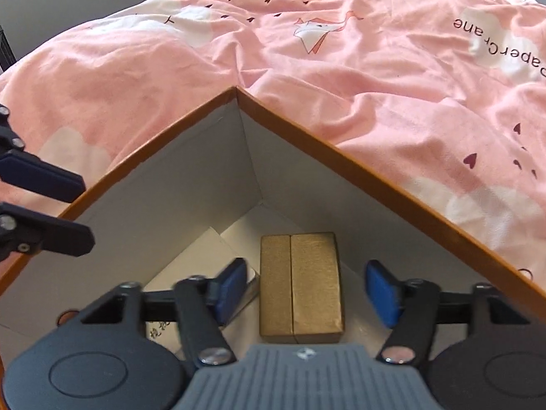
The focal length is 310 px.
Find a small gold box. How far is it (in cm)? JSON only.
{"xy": [300, 267], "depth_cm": 16.4}
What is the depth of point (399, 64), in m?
0.34
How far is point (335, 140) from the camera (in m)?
0.27
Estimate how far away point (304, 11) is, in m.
0.45
